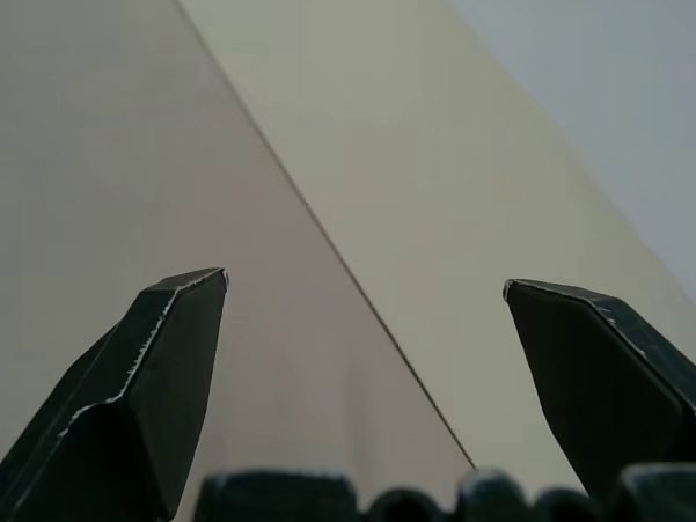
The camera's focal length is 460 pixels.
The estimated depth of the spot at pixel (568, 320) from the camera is 7.7 cm.
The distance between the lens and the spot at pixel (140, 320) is 6.7 cm.
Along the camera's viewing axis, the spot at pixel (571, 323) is 7.6 cm out.
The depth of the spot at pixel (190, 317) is 7.6 cm.
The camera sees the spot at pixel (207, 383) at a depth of 8.6 cm.
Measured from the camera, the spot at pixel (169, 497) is 6.5 cm away.
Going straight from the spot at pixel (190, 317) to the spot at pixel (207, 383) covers 1.7 cm.
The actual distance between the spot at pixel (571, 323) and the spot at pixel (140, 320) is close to 6.8 cm.
